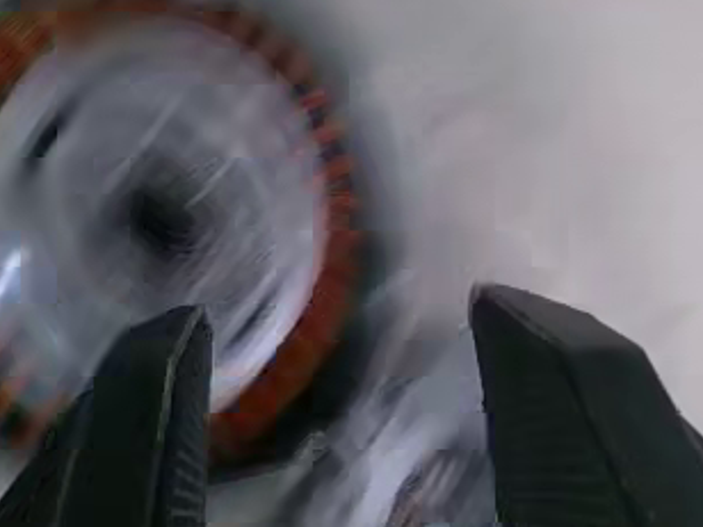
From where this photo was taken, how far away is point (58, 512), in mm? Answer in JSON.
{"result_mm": 65}
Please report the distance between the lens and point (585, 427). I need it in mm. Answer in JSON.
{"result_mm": 72}
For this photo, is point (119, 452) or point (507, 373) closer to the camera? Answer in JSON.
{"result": "point (119, 452)"}
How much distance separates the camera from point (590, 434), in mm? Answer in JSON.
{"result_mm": 72}
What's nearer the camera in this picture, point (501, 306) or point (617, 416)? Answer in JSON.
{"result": "point (617, 416)"}
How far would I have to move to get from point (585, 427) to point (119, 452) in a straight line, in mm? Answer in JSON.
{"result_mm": 36}
